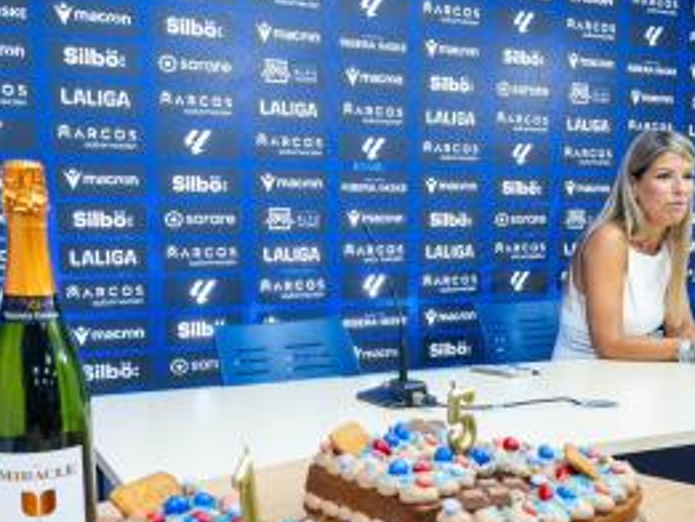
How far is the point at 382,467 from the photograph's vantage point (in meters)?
0.92

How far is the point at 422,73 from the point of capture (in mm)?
3842

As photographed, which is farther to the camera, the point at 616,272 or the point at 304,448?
the point at 616,272

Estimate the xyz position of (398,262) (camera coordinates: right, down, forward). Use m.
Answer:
(0.23, 0.03, 3.80)

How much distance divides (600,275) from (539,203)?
4.67ft

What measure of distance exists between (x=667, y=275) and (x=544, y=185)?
1.18m

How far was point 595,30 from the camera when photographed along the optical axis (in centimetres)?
424

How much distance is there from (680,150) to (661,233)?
12.7 inches

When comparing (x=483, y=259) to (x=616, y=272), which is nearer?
(x=616, y=272)

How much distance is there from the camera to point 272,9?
3.51 m

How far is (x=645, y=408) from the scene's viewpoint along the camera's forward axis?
1.80 m

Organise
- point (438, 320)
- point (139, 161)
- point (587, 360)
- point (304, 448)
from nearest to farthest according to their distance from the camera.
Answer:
point (304, 448) → point (587, 360) → point (139, 161) → point (438, 320)

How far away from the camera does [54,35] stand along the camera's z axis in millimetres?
3080

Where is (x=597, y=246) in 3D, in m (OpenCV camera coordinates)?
(0.85, -0.03, 2.80)

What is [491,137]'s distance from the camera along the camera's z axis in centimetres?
401

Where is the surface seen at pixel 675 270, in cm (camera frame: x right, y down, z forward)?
(121, 5, 304)

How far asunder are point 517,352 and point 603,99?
5.36 feet

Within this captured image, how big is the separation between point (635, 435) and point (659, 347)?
1.17m

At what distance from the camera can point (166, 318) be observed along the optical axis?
328cm

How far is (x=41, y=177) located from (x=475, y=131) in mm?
3369

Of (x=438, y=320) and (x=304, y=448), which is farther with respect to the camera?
(x=438, y=320)

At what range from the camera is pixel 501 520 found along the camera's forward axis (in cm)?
79

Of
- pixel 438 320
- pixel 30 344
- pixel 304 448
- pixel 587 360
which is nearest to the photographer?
pixel 30 344
